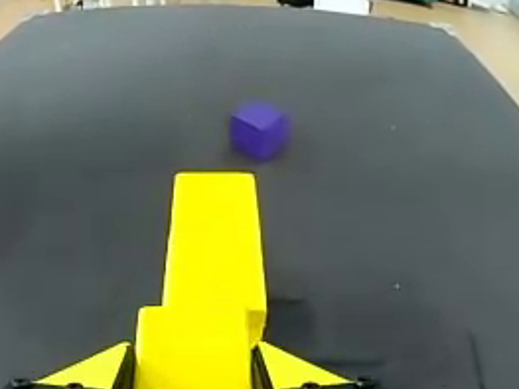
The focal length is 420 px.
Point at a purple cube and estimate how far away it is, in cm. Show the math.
Position in the image: (259, 127)
Opposite edges: (231, 132), (289, 132)
Apparent size = 289 - 231 = 58 px
Real size: about 4.3 cm
Distance = focal length * real size / apparent size = 420 * 4.3 / 58 = 31.1 cm
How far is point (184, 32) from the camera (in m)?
0.493
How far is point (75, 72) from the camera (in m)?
0.423
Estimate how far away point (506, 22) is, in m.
3.069
